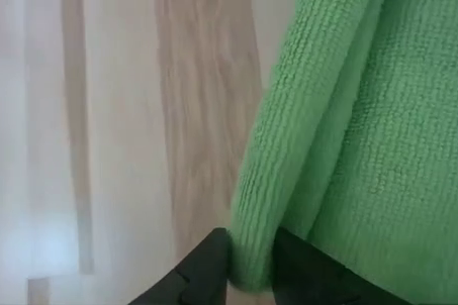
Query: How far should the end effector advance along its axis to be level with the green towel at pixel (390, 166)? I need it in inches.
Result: ~0.5 in.
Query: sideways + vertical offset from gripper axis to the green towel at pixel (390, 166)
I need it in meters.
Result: Right 0.050 m, up 0.022 m.
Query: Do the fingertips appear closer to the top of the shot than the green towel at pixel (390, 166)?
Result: No.
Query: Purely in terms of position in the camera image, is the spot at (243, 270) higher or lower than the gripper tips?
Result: Lower.
